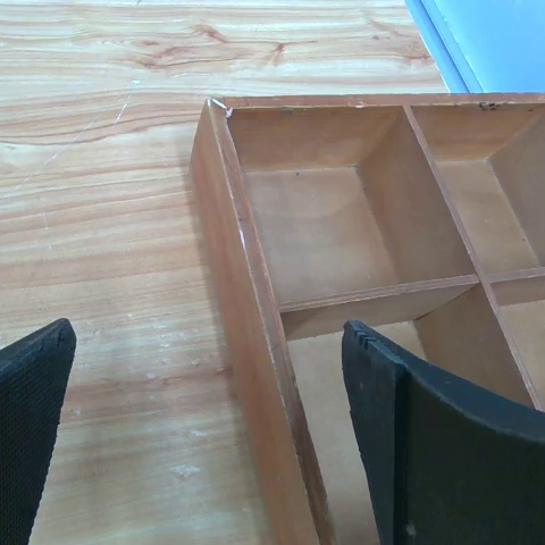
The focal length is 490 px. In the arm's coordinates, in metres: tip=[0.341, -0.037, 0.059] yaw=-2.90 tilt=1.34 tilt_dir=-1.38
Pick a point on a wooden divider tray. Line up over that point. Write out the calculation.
Wooden divider tray: at (488, 221)
Spot straight below the gripper: (188, 373)
Error right in the image ≈ 0.152 m
Error up in the image ≈ 0.085 m
Image right, in the arm's axes = (cos(yaw), sin(yaw)) = (cos(-2.90), sin(-2.90)) = (-0.971, -0.239)
Image up, in the arm's axes = (-sin(yaw), cos(yaw)) = (0.239, -0.971)
Move = error right * image right + error up * image up = 0.152 * (-0.971, -0.239) + 0.085 * (0.239, -0.971) = (-0.127, -0.119) m
Goal = tip + move = (0.341, -0.037) + (-0.127, -0.119) = (0.214, -0.156) m
Length of the move = sqrt((-0.127)^2 + (-0.119)^2) = 0.174 m
Lined up already (within 0.02 m)? 0.174 >= 0.02, so no
